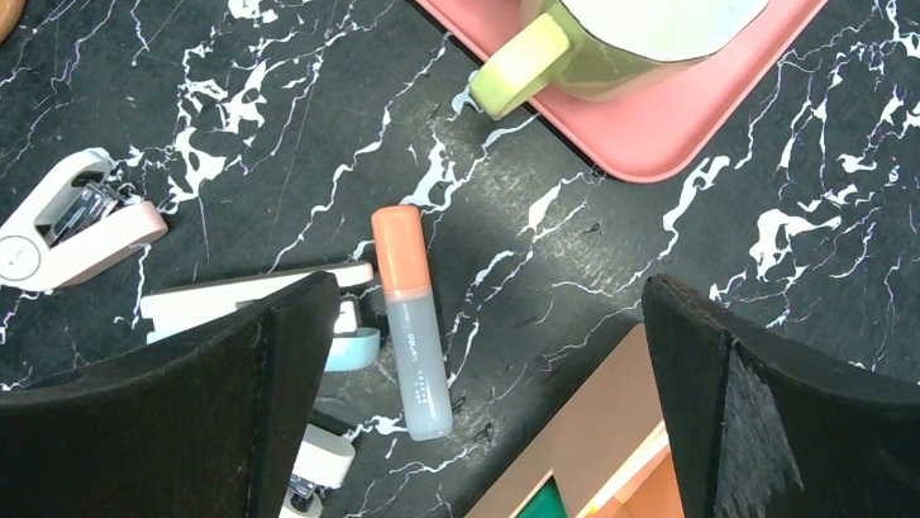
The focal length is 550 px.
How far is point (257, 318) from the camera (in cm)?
10.4
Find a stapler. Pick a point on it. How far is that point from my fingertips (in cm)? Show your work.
Where the fingertips would meet: at (487, 284), depth: about 14.9 cm
Stapler: at (77, 227), depth: about 25.0 cm
Ahead = object depth - fingertip depth = 25.0 - 14.9 = 10.1 cm
Right of the fingertips: about -19.4 cm
Down from the fingertips: about -1.4 cm
Straight-line distance = sqrt(ahead^2 + right^2 + down^2) = sqrt(10.1^2 + (-19.4)^2 + (-1.4)^2) = 21.9 cm
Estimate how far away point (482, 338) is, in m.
0.29
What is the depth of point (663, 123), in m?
0.29
